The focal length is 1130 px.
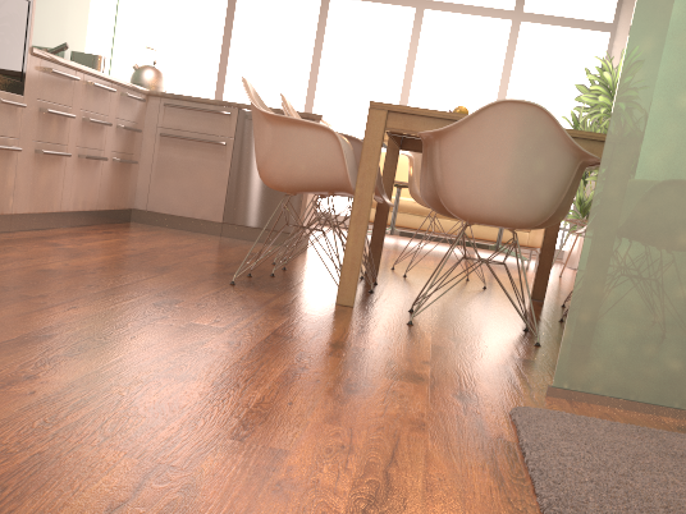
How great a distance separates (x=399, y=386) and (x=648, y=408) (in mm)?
723

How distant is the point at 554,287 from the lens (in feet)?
26.5

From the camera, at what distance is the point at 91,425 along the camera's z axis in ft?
6.49

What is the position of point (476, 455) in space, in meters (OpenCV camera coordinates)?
(0.27, 0.40, 2.26)

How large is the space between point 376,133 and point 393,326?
84cm

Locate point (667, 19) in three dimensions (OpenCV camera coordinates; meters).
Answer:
(0.82, -0.59, 3.12)

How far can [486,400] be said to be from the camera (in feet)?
9.64

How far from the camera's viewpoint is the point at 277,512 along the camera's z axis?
5.40ft

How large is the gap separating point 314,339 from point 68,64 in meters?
3.18

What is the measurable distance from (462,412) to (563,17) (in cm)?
1053

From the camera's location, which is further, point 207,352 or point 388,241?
point 388,241

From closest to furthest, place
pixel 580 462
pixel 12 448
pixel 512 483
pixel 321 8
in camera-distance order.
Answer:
pixel 12 448, pixel 512 483, pixel 580 462, pixel 321 8

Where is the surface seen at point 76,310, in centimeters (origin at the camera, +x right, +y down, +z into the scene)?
(-80, 15, 335)

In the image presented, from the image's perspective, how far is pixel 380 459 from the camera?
2.09 m

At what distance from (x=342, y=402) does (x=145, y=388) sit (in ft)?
1.56

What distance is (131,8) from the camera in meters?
9.80

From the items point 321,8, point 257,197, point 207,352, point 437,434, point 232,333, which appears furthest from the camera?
point 321,8

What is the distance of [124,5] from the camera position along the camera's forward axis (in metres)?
9.60

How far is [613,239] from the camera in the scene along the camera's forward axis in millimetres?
3151

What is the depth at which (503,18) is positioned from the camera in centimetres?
1271

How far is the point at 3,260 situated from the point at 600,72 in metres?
7.87

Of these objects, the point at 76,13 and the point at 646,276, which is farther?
the point at 76,13

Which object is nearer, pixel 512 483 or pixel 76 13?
pixel 512 483
